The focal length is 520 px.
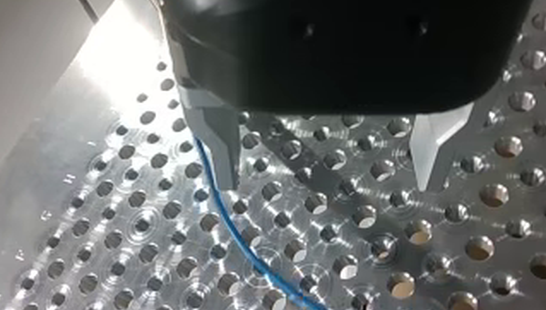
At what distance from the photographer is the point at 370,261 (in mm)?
181

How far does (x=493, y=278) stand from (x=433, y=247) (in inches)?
0.82

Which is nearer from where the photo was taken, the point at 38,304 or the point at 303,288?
the point at 303,288

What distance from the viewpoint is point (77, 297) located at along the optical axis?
216 mm

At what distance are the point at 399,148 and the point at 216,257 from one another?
8.3 centimetres

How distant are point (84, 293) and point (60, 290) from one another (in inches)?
0.51

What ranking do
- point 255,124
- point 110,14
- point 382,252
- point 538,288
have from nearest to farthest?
1. point 538,288
2. point 382,252
3. point 255,124
4. point 110,14

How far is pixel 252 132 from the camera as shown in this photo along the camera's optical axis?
0.228 metres

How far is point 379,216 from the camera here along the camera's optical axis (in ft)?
0.617

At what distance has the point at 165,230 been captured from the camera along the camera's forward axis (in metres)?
0.218

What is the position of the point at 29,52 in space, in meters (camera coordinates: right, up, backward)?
(-0.694, 0.293, -1.519)

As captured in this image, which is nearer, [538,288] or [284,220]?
[538,288]

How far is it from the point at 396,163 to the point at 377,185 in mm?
11

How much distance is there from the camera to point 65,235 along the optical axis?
235 mm

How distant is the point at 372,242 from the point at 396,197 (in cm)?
1.9

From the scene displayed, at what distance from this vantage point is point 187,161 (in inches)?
9.19

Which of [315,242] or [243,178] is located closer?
[315,242]

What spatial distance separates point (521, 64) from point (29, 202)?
22.6 cm

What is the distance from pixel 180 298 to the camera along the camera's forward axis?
0.655 feet

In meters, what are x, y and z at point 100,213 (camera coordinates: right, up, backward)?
(-0.077, -0.026, -0.235)

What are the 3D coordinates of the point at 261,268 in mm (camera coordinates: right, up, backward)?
(-4, -42, -195)

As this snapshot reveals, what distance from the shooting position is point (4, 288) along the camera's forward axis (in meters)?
0.232

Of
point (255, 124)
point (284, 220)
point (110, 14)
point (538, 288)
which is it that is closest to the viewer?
point (538, 288)
